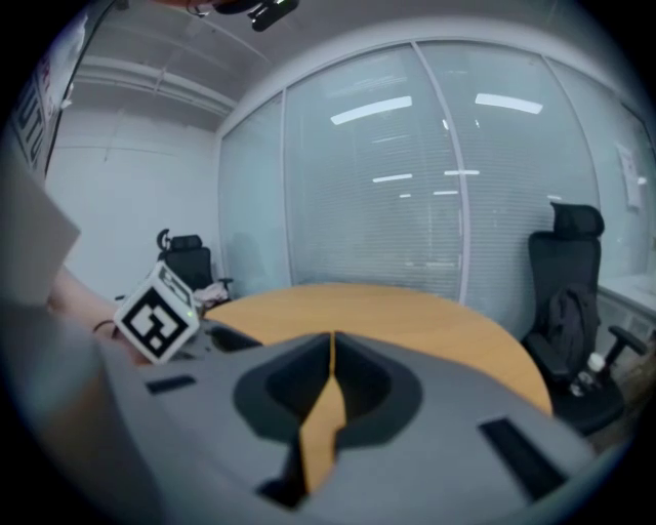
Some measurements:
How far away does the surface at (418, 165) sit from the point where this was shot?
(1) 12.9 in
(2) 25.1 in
(2) 25.1 in

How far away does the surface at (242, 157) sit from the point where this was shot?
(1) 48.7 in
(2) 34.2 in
(1) 48.7 in

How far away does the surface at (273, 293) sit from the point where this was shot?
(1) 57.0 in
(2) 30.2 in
(2) 30.2 in

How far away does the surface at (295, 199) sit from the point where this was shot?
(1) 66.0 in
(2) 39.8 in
(2) 39.8 in

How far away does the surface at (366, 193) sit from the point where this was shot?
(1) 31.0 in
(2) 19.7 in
(1) 31.0 in

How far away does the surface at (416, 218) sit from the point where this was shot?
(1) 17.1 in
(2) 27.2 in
(2) 27.2 in

